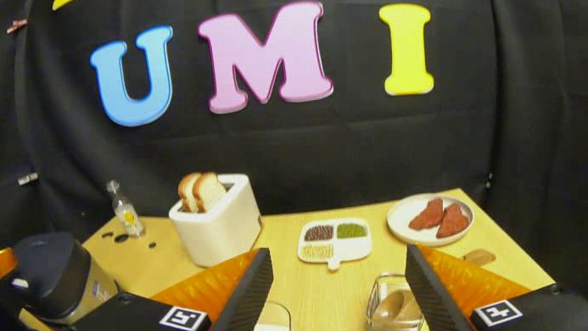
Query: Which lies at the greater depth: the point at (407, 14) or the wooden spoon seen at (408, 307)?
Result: The point at (407, 14).
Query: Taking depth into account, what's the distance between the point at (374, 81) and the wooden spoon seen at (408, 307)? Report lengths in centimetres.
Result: Approximately 67.4 cm.
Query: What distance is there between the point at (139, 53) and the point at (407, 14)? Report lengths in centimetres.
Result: Approximately 87.4 cm.
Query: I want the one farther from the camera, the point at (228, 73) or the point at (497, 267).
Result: The point at (228, 73).
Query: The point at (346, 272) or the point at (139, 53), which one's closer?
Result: The point at (346, 272).
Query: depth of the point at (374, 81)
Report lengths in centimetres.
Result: Approximately 73.4 cm.
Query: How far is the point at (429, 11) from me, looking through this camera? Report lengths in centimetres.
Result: Approximately 64.7 cm.
